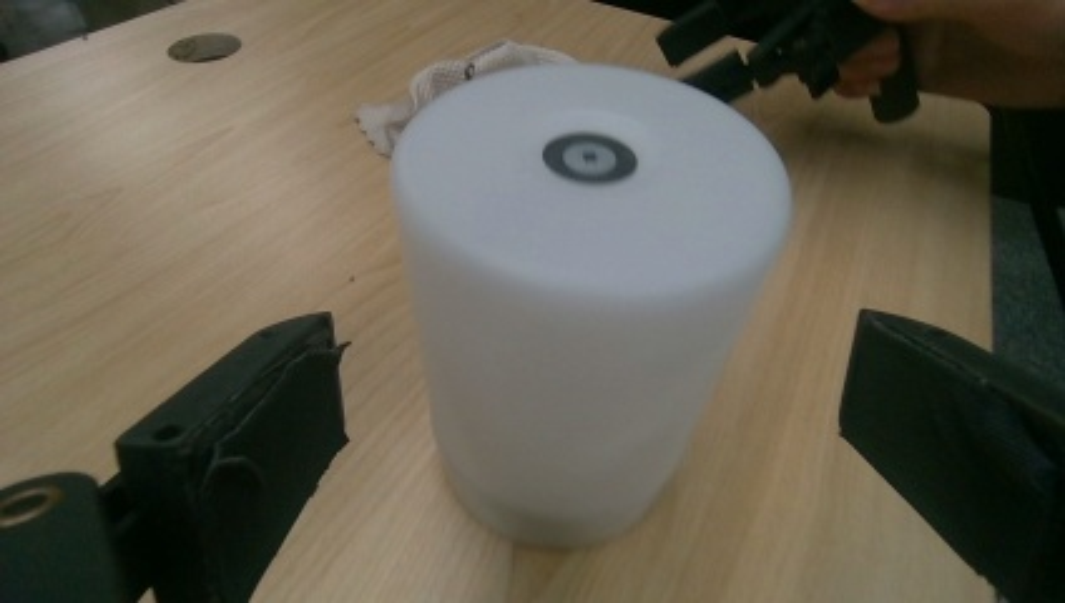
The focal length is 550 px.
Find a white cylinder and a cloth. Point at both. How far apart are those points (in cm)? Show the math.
White cylinder: at (589, 184), depth: about 10.8 cm
Cloth: at (383, 119), depth: about 33.8 cm
Offset across the image: about 13.8 cm
Depth offset = 33.8 - 10.8 = 23.0 cm
Total distance = sqrt(offset across the image^2 + depth offset^2) = sqrt(13.8^2 + 23.0^2) = 26.8 cm
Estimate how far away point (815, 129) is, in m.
0.354
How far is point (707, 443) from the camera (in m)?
0.203
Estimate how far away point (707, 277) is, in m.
0.093
